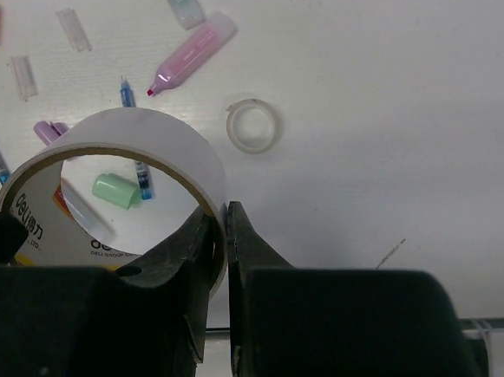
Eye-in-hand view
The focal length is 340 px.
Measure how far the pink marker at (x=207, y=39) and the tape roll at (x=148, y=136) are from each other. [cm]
Somewhere around 22.5 centimetres.
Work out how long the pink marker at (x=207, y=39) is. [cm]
It's about 10.5 centimetres long.
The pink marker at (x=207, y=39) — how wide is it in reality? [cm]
Just about 2.5 centimetres.
